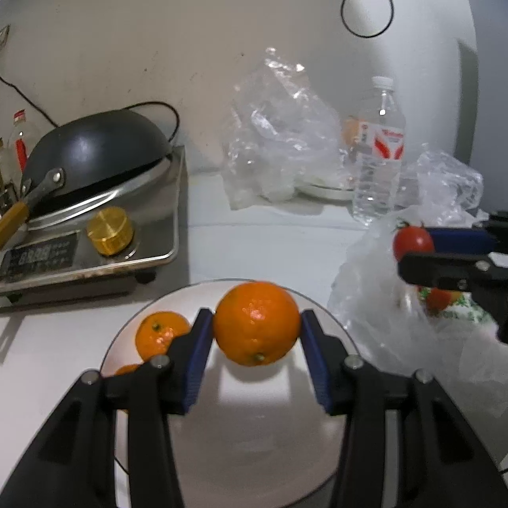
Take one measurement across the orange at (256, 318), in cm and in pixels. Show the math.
Actual span ≈ 4.0 cm
Edge pixels: (255, 281), (258, 365)
Apparent span = sqrt((258 - 255)^2 + (365 - 281)^2) = 84 px
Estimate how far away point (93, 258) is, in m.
0.18
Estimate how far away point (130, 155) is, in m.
0.29
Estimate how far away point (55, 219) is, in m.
0.21
